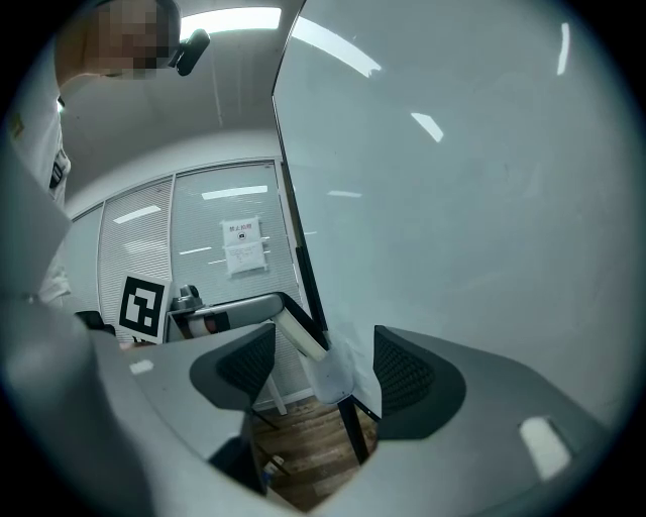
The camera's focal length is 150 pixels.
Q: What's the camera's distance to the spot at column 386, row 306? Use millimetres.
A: ~137 millimetres
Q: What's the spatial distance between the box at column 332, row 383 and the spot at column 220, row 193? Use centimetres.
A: ~159.7 centimetres
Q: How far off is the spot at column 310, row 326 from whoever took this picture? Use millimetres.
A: ~191 millimetres
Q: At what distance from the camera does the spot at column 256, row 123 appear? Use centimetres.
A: ~141.5 centimetres
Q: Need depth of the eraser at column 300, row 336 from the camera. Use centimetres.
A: ~17.9 centimetres
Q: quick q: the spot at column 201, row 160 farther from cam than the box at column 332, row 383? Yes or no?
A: yes
